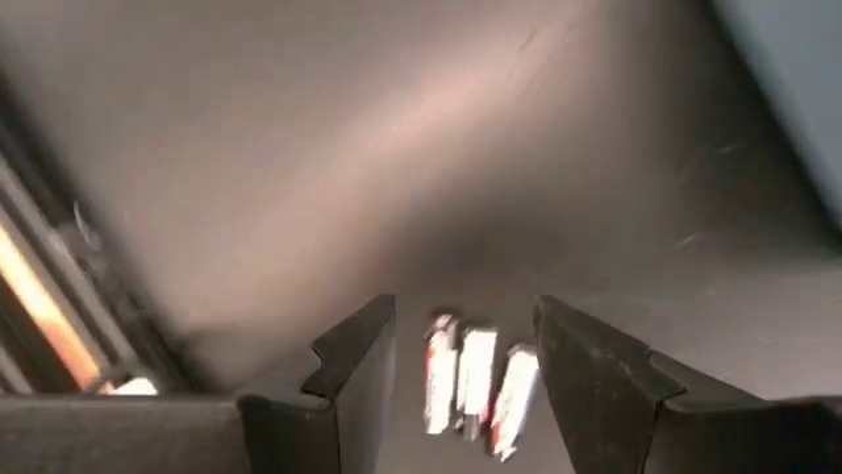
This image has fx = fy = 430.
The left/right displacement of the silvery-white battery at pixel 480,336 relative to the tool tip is 0.016 metres to the right.
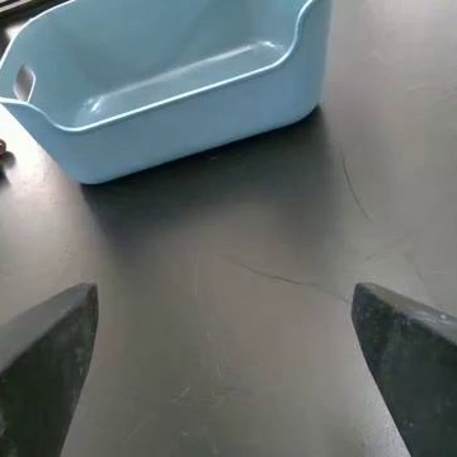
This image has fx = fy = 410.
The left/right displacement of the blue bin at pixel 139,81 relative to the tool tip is 0.052 metres to the left.
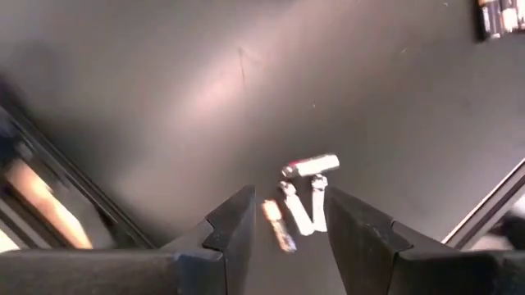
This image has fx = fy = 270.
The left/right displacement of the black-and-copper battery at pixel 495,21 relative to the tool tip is 0.206 metres to the right.
